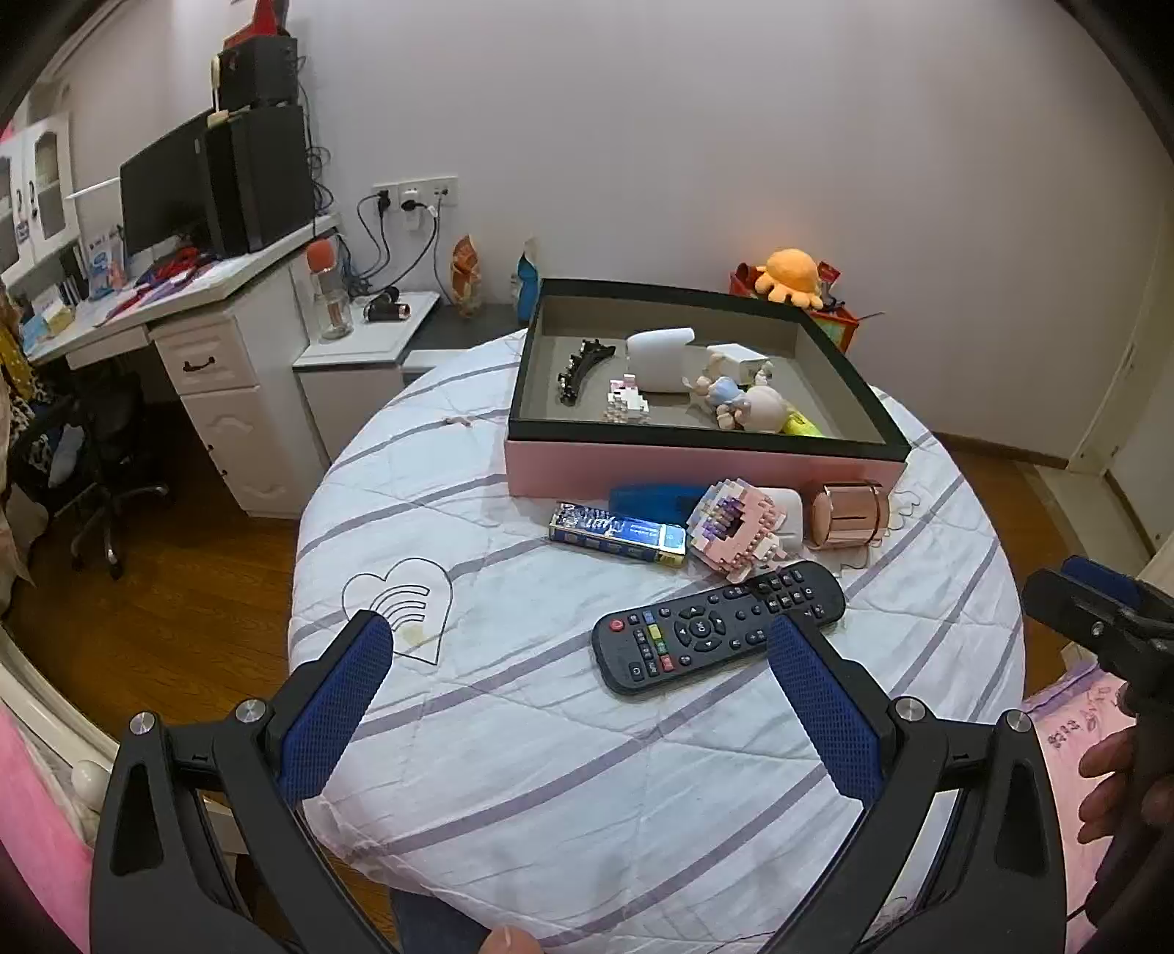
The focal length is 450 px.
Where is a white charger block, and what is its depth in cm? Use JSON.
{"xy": [654, 352], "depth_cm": 34.5}
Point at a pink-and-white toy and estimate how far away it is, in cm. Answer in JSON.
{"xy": [743, 531], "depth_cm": 23.5}
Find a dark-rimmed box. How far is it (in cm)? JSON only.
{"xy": [564, 452], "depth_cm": 26.6}
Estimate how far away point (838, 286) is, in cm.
113.4
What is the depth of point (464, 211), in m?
1.050
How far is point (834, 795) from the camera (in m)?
0.154
